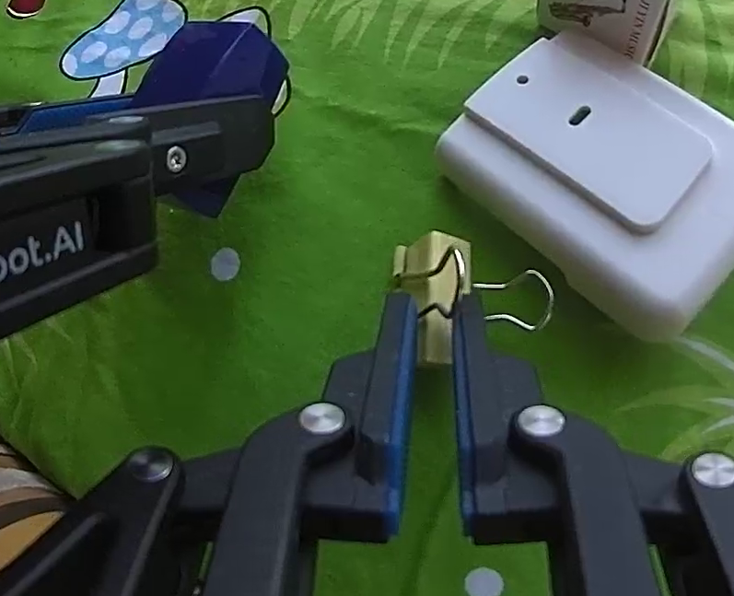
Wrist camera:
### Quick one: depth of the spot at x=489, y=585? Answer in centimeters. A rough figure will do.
13 cm.

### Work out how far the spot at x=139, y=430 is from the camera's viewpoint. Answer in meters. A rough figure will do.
It's 0.15 m away.

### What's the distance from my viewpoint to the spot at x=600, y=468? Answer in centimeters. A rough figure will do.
7 cm or so.

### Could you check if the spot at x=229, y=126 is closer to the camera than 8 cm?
no

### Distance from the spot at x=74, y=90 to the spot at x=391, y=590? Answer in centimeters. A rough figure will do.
Just about 19 cm.

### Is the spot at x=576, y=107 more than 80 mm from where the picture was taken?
yes

